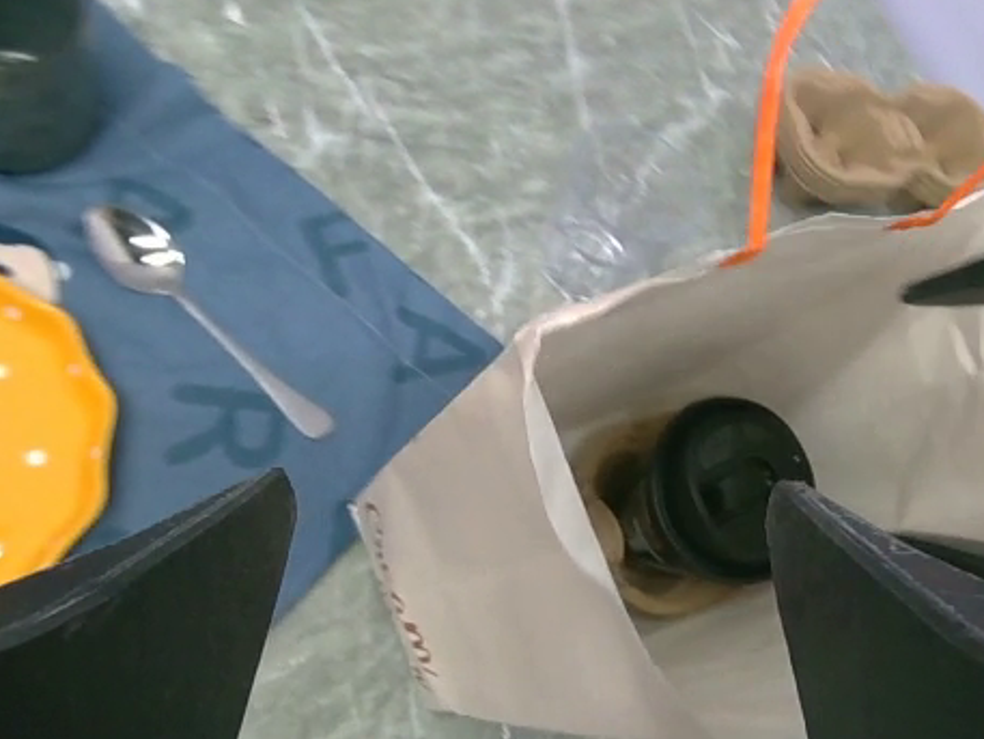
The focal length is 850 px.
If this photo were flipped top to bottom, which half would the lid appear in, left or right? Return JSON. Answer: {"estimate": "right"}
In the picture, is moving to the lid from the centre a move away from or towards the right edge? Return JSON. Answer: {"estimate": "towards"}
